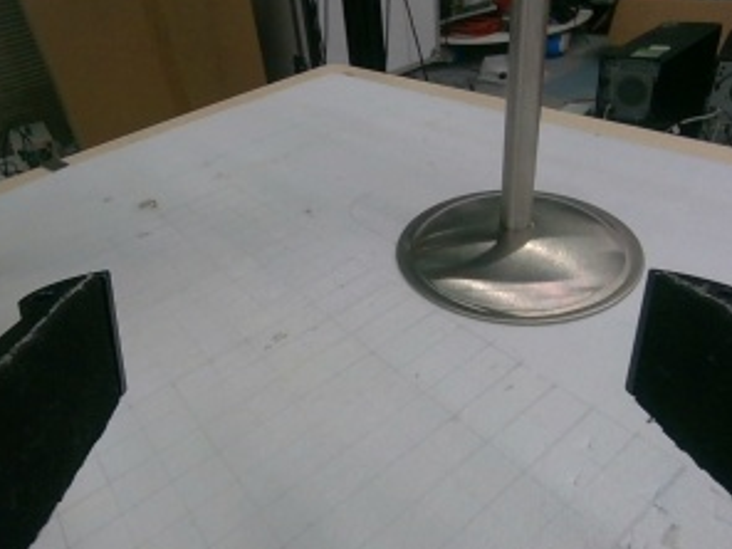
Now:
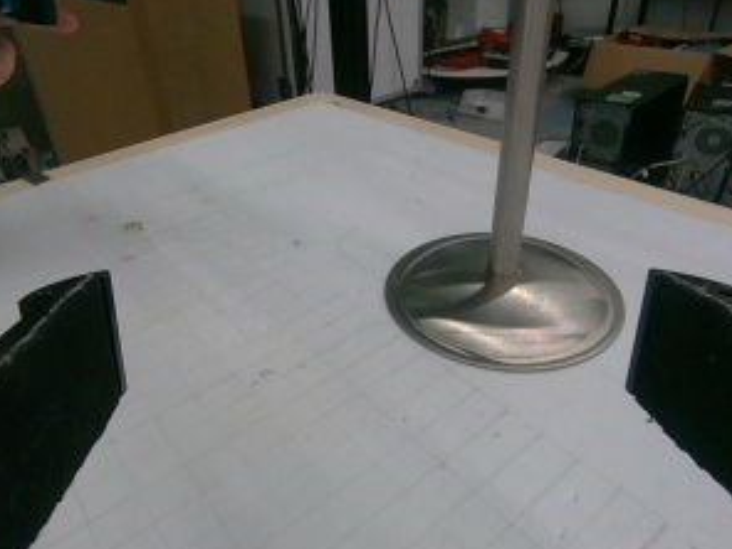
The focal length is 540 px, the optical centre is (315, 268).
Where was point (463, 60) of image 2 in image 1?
[482, 26]
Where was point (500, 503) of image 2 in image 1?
[513, 452]
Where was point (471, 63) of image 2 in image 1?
[490, 28]
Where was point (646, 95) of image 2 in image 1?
[675, 48]
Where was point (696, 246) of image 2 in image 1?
[721, 191]
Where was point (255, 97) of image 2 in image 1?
[271, 76]
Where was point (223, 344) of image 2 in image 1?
[237, 312]
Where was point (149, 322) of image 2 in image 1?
[165, 294]
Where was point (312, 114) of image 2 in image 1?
[325, 86]
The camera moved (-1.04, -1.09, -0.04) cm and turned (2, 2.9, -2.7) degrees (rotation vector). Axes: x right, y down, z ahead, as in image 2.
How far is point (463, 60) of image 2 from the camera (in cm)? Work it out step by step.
Match in image 1: (482, 26)
Lens distortion: small
Without the rotation = (482, 26) rotated by (-2, -2.9, 2.7) degrees = (461, 59)
Disparity in x = 461 - 463 = -2 px, too small to triangulate
Depth ≈ 277.8 cm
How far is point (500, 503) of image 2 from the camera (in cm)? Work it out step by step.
Match in image 1: (513, 452)
Lens distortion: small
Without the rotation = (513, 452) rotated by (-2, -2.9, 2.7) degrees = (476, 479)
Disparity in x = 476 - 500 = -24 px
Pixels from centre = 476 - 315 = 161 px
Depth = (focal length * move right - pixels from centre * move ahead) / disparity = (540 * (-1.04) - 161 * (-0.04)) / (-24) = (-561.6 - (-6.44)) / (-24) = -555.16 / (-24) = 23.1 cm
